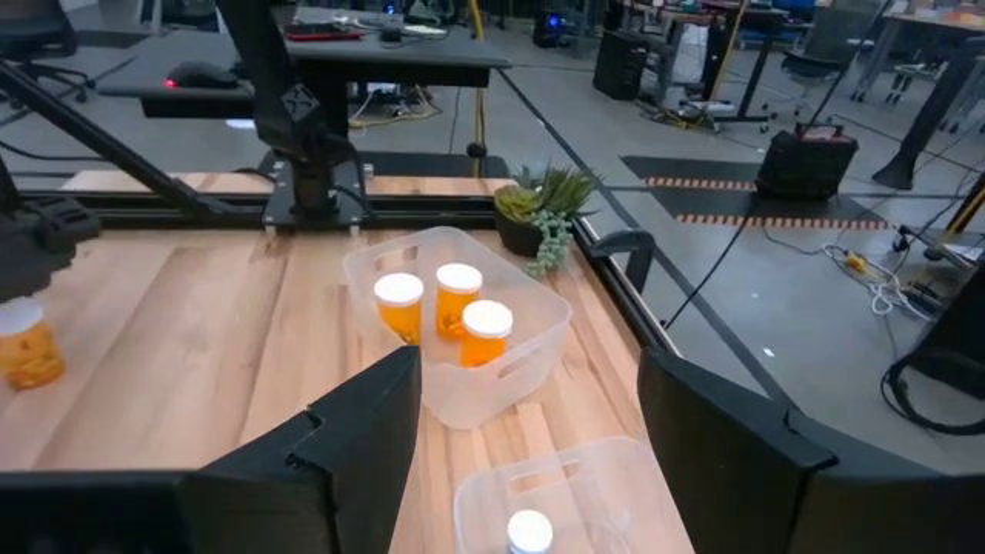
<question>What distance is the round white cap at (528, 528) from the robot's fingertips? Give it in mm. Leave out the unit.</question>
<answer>227</answer>
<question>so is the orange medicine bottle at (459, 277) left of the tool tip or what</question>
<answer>yes</answer>
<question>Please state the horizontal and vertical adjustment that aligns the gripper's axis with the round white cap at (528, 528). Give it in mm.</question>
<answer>right: 13; down: 186</answer>
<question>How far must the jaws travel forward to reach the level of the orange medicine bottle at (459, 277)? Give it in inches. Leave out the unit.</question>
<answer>14.4</answer>
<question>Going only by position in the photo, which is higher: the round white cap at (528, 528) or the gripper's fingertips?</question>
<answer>the gripper's fingertips</answer>
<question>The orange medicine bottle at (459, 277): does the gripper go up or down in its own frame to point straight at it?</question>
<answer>down</answer>
